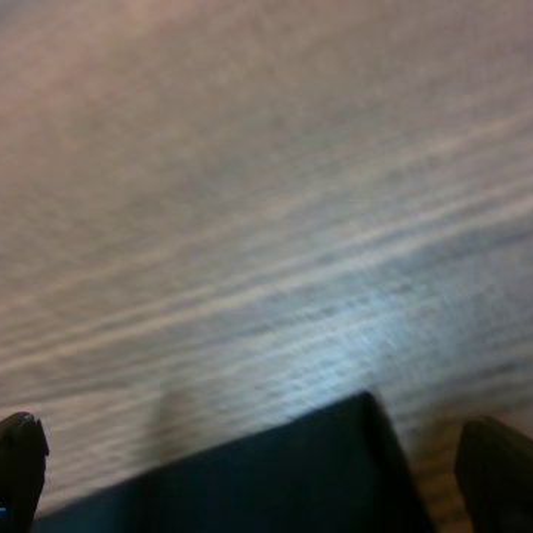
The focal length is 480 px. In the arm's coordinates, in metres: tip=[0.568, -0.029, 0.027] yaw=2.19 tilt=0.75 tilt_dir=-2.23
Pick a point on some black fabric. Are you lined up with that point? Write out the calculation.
Black fabric: at (311, 475)
Where the gripper would land if it went straight down: (284, 432)
Gap right in the picture ≈ 0.007 m
Gap up in the picture ≈ -0.011 m
Picture right, in the arm's axes = (cos(yaw), sin(yaw)) = (cos(2.19), sin(2.19)) = (-0.580, 0.814)
Picture up, in the arm's axes = (-sin(yaw), cos(yaw)) = (-0.814, -0.580)
Move = gap right * picture right + gap up * picture up = 0.007 * (-0.580, 0.814) + (-0.011) * (-0.814, -0.580) = (0.005, 0.012) m
Goal = tip + move = (0.568, -0.029) + (0.005, 0.012) = (0.573, -0.017) m
Distance to move = sqrt(0.005^2 + 0.012^2) = 0.013 m
Lined up (within 0.02 m)? 0.013 < 0.02, so yes
